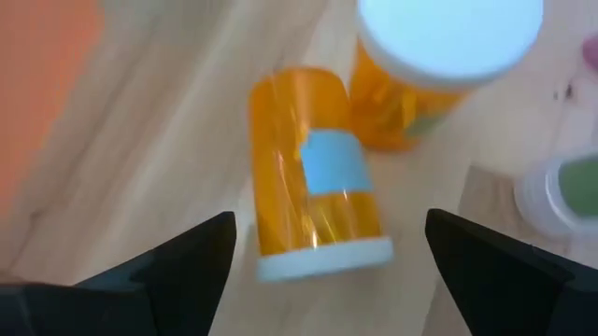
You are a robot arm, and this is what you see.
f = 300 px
Operator: Sliding a ruler held flat across the picture from its bottom edge upward, which of the small orange medicine bottle at column 313, row 202 or the wide-capped bottle at column 439, row 56 does the ruler reach first?
Robot: the small orange medicine bottle
Operator: If the camera photo were rotated 360 degrees, which side of the wide-capped bottle at column 439, row 56 would the small orange medicine bottle at column 313, row 202 appear on: left or right?
Robot: left
Operator: Suppose the photo fades out column by column, beginning on the right. Is the wide-capped bottle at column 439, row 56 gone before the middle of the picture?
Robot: yes
